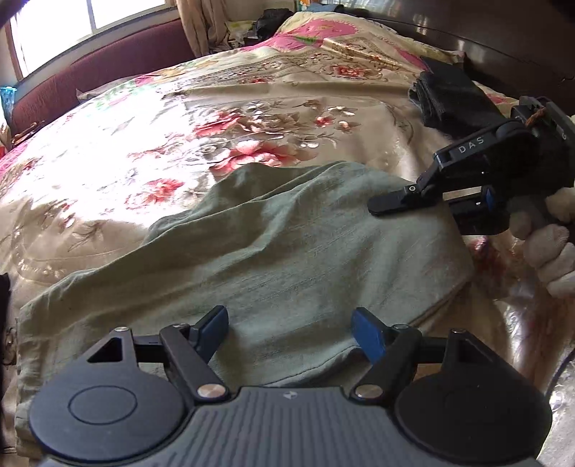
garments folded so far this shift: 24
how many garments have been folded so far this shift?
24 garments have been folded so far this shift.
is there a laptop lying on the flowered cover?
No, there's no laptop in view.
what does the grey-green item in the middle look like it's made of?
woven fabric
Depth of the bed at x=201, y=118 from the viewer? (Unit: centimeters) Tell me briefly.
Estimated at 43.3 cm.
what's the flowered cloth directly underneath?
under the grey-green garment
